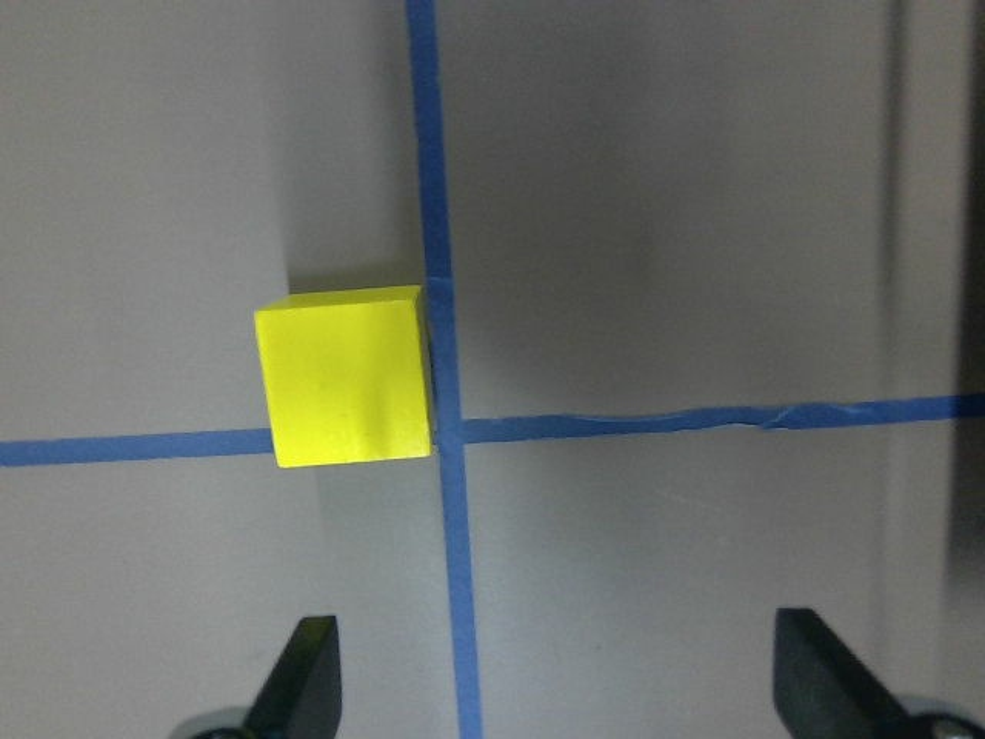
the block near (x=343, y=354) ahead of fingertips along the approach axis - 0.068 m
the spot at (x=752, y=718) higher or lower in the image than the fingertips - Lower
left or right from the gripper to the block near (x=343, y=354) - Left
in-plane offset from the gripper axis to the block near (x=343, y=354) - Left 0.060 m, then up 0.056 m
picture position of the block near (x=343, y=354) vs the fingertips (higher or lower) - Higher
